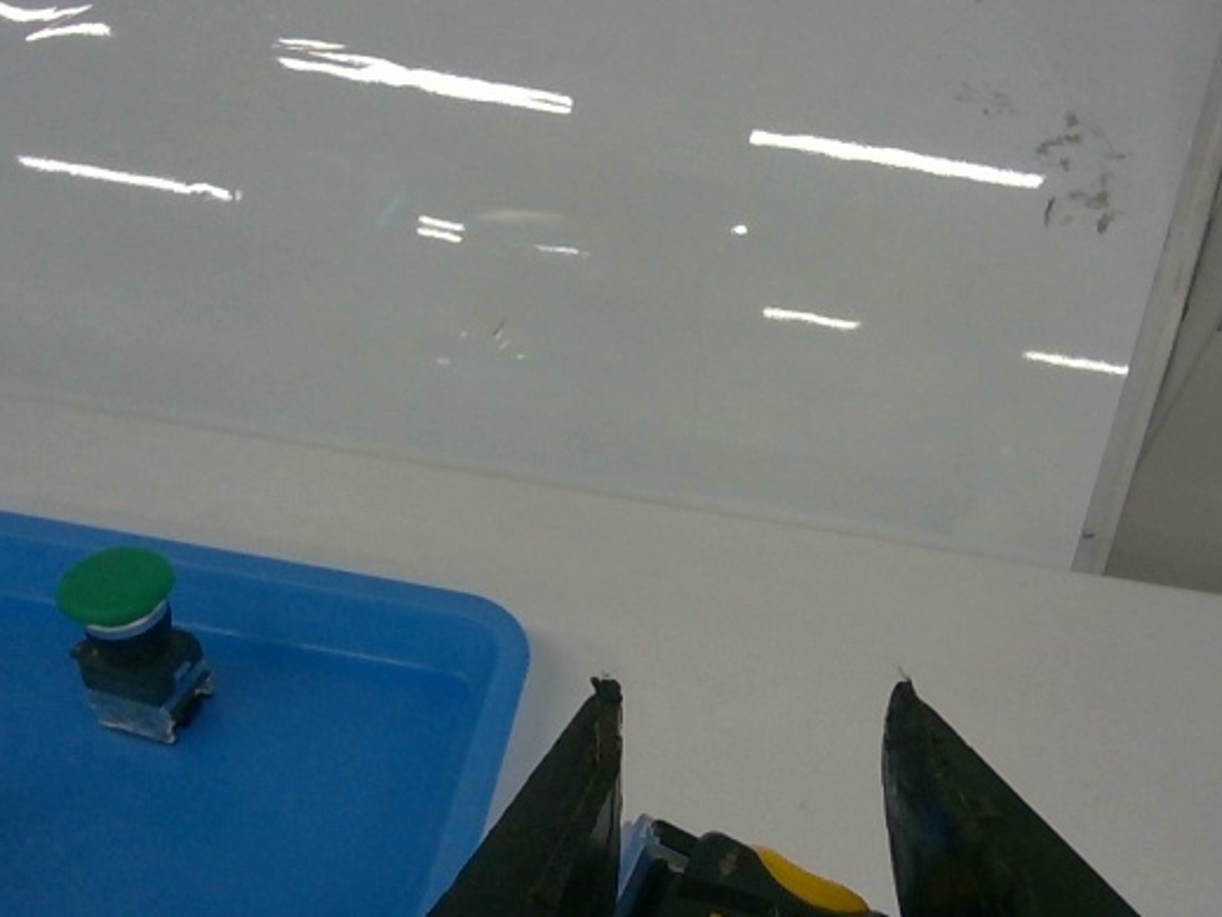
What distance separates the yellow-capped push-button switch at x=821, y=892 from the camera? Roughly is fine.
I'd say 96 mm.
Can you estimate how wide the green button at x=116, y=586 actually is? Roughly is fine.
It's about 37 mm across.
